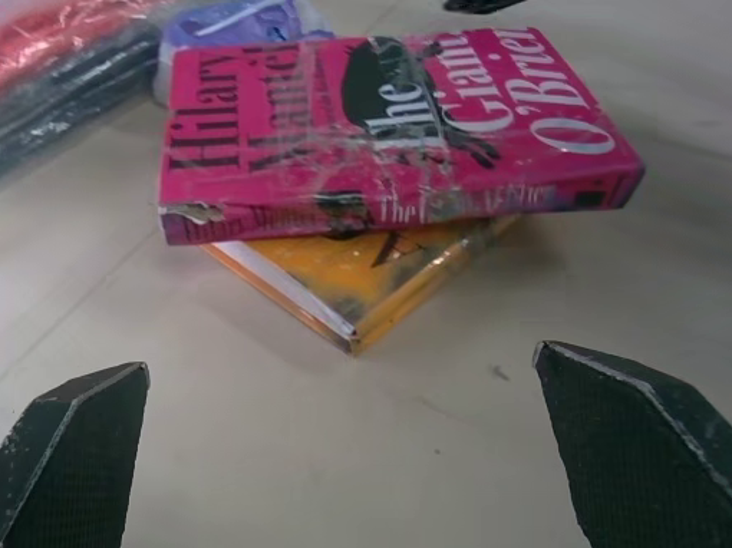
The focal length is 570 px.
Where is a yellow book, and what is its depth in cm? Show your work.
Pixel: (369, 281)
Edges: (361, 235), (371, 345)
Apparent size = sqrt((371 - 361)^2 + (345 - 235)^2) = 110 px
Real size: about 5.0 cm
Depth = focal length * real size / apparent size = 570 * 5.0 / 110 = 25.9 cm
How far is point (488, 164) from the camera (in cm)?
23.9
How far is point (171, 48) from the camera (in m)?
0.33
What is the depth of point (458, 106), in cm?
26.8
